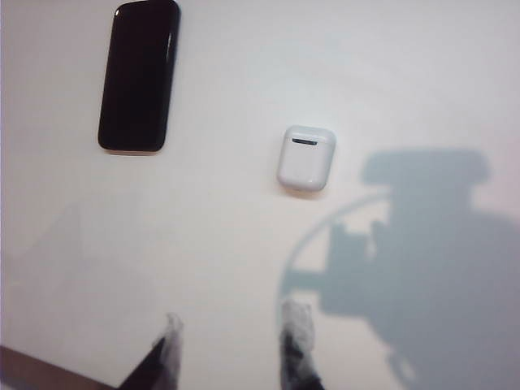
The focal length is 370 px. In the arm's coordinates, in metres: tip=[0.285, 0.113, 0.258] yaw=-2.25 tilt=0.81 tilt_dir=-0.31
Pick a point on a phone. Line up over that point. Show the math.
Phone: pixel (145, 26)
Going straight down, the gripper lands at: (353, 290)
Error right in the picture ≈ -0.209 m
Error up in the picture ≈ 0.265 m
Picture right, in the arm's axes = (cos(yaw), sin(yaw)) = (cos(-2.25), sin(-2.25)) = (-0.628, -0.778)
Picture up, in the arm's axes = (-sin(yaw), cos(yaw)) = (0.778, -0.628)
Move = error right × picture right + error up × picture up = -0.209 × (-0.628, -0.778) + 0.265 × (0.778, -0.628) = (0.337, -0.004) m
Target = tip + move = (0.285, 0.113) + (0.337, -0.004) = (0.622, 0.109) m
Distance to move = √(0.337² + (-0.004)²) = 0.337 m
Lined up to begin with (within 0.02 m)? 0.337 ≥ 0.02, so no
